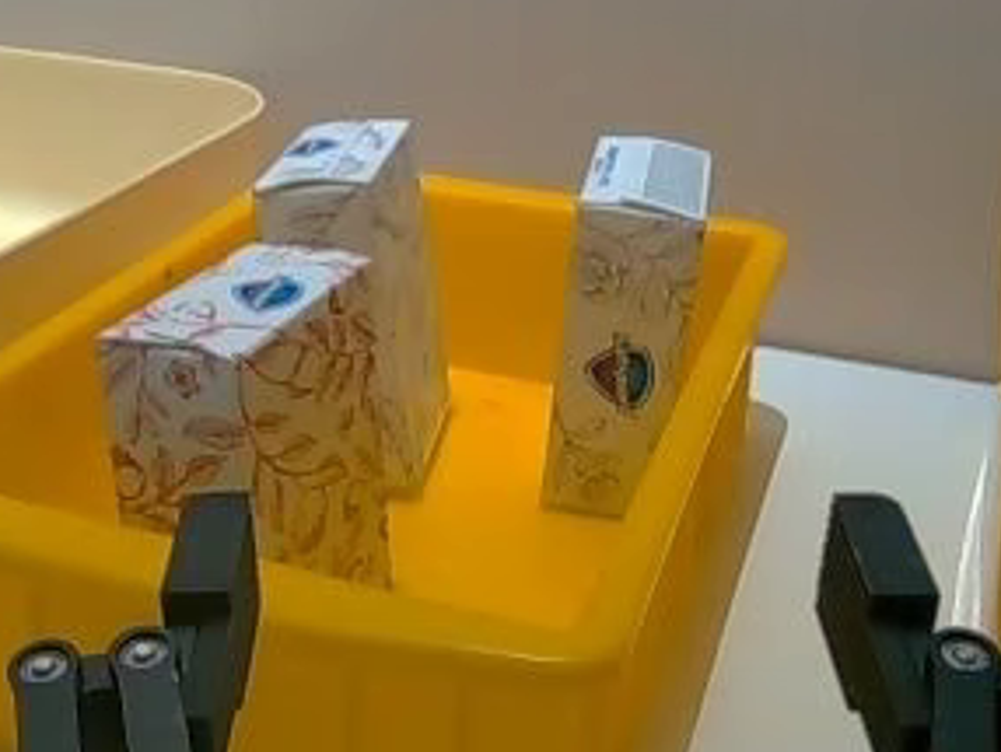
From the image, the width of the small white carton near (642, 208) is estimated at 3.4 centimetres.
